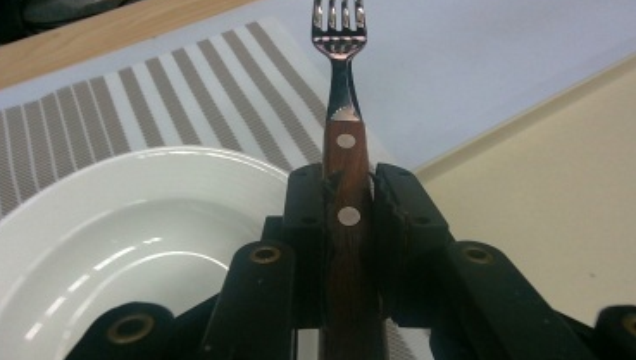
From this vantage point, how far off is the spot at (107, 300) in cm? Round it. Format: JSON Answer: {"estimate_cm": 20}
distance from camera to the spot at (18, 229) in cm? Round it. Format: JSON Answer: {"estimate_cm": 19}
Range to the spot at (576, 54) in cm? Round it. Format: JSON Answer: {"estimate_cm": 30}
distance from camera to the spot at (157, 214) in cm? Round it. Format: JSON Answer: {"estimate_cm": 21}
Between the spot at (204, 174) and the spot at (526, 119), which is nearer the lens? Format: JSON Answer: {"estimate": "spot at (204, 174)"}
